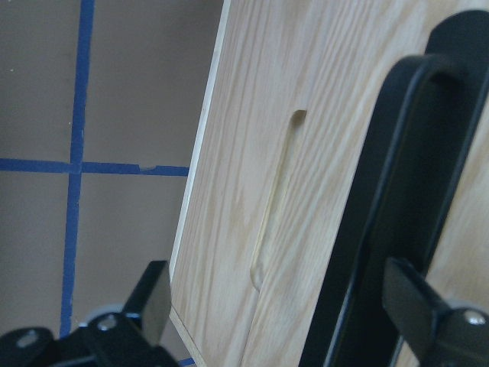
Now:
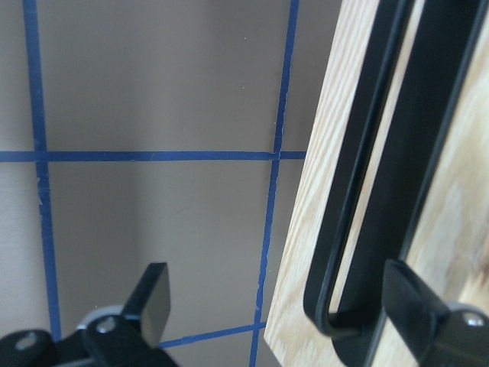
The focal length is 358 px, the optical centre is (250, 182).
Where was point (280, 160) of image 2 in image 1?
[83, 174]
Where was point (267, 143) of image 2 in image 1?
[60, 149]
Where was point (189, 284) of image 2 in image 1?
out of view
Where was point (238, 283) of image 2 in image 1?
hidden
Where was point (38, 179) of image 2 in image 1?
out of view
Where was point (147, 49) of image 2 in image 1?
out of view
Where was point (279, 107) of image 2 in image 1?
[75, 102]
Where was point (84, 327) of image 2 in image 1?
on the gripper
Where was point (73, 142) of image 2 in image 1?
out of view
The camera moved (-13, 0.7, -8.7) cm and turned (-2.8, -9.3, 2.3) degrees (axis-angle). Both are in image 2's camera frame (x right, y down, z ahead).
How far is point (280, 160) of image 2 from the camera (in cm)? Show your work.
Match in image 1: (83, 174)
Lens distortion: small
Corrected for the turn = (83, 174) rotated by (2.8, 9.3, -2.3) degrees = (149, 163)
Shift in x = 149 - 280 = -131 px
Pixels from centre = 149 - 250 = -101 px
Depth = (focal length × move right - pixels from centre × move ahead) / shift = (358 × (-13) - (-101) × (-8.7)) / (-131) = (-4654 - 878.7) / (-131) = -5532.7 / (-131) = 42.2 cm
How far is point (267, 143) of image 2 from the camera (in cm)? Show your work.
Match in image 1: (60, 149)
Lens distortion: small
Corrected for the turn = (60, 149) rotated by (2.8, 9.3, -2.3) degrees = (127, 140)
Shift in x = 127 - 267 = -140 px
Pixels from centre = 127 - 250 = -123 px
Depth = (focal length × move right - pixels from centre × move ahead) / shift = (358 × (-13) - (-123) × (-8.7)) / (-140) = (-4654 - 1070.1) / (-140) = -5724.1 / (-140) = 40.9 cm
